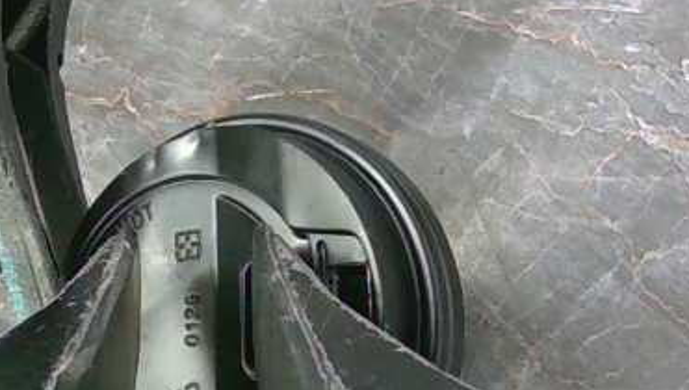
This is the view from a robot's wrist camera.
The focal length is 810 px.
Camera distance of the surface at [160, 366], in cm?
The surface at [160, 366] sits about 15.5 cm away.
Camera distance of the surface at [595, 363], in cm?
The surface at [595, 363] sits about 23.3 cm away.
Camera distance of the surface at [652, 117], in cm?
The surface at [652, 117] sits about 24.7 cm away.
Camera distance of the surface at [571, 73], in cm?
The surface at [571, 73] sits about 25.8 cm away.
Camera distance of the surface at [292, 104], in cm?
The surface at [292, 104] sits about 28.5 cm away.
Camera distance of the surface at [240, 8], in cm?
The surface at [240, 8] sits about 30.6 cm away.
